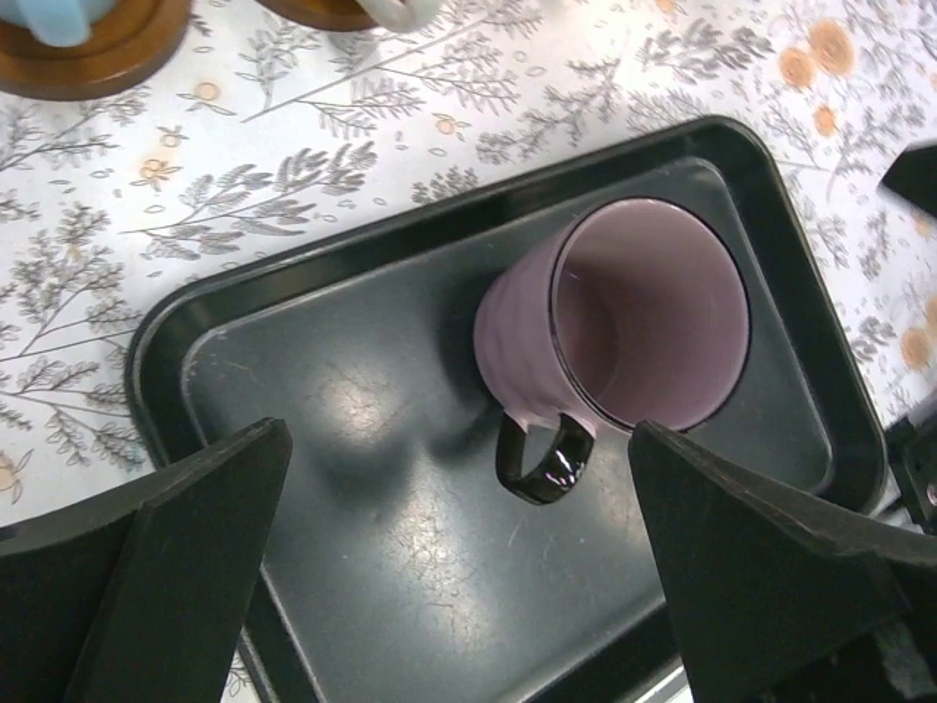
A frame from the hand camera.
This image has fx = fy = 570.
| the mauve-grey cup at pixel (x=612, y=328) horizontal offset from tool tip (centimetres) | right 7.6 |
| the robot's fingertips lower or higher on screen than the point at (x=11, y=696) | higher |
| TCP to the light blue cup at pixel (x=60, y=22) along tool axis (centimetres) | 13.2 |
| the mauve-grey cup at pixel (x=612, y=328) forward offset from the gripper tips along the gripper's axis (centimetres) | 11.7 |
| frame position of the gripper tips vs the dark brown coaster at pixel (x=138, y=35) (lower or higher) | lower |
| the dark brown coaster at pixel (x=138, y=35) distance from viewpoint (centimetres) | 22.5 |
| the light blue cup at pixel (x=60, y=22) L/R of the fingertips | left |
